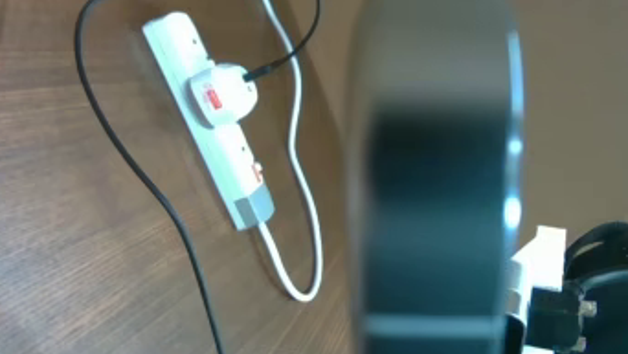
### does point (168, 118) exceed 20cm in distance from the camera
Yes

### In terms of distance to the camera, which is greater: point (147, 48) or point (41, 11)?
point (147, 48)

### Which lies at the greater depth: point (8, 39) or point (324, 272)?
point (324, 272)

### Compute the depth of point (11, 46) in camera coordinates. (Unit: centimetres) Roughly is fine. Number only.
41

